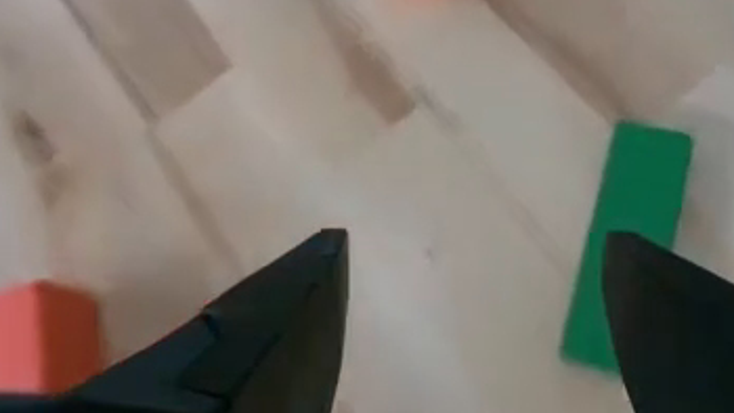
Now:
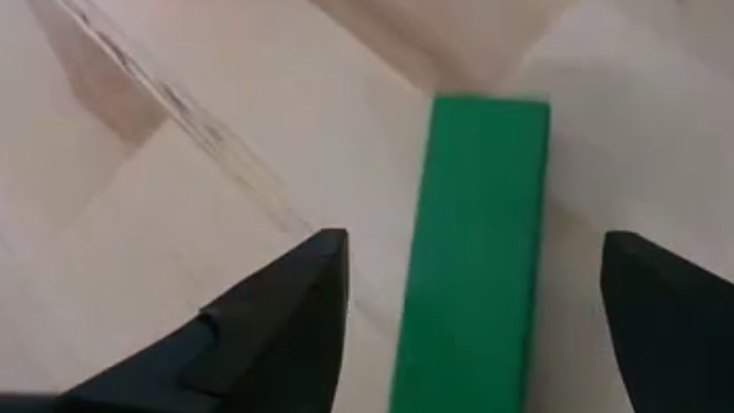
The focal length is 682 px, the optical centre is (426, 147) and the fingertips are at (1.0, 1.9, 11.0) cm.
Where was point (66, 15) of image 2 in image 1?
[346, 27]
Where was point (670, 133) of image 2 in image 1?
out of view
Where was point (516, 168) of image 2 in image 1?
[671, 175]
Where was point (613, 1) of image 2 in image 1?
out of view
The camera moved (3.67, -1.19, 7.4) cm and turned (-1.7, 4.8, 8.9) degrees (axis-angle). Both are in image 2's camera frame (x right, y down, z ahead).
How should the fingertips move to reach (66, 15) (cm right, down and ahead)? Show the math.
Same point in image 1: (346, 27)
Lens distortion: small
Corrected for the turn = (346, 27) rotated by (1.7, -4.8, -8.9) degrees = (267, 23)
Disparity in x = 267 - 66 = 201 px
Pixels from centre = 267 - 426 = -159 px
Depth = (focal length × move right - pixels from centre × move ahead) / disparity = (682 × 3.67 - (-159) × 7.4) / 201 = (2502.94 - (-1176.6)) / 201 = 3679.54 / 201 = 18.3 cm
Right of the camera ≈ -9.8 cm
Down from the camera ≈ -3.6 cm
Offset = (right, down, depth) - fingertips = (-9.8, -3.6, 18.3) - (1.0, 1.9, 11.0) = (-10.8, -5.5, 7.3) cm
Between the fingers? no
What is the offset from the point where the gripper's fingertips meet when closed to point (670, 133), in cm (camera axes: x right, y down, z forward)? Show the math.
Same point in image 1: out of view, so can't triangulate
Estimated depth ≈ 14.1 cm
Right of the camera = (x - centre x) × depth / focal length = (670 - 426) × 14.1 / 682 = 5.0 cm
Down from the camera = (y - centre y) × depth / focal length = (133 - 147) × 14.1 / 682 = -0.3 cm
Offset = (right, down, depth) - fingertips = (5.0, -0.3, 14.1) - (1.0, 1.9, 11.0) = (4.0, -2.2, 3.1) cm
Between the fingers? no
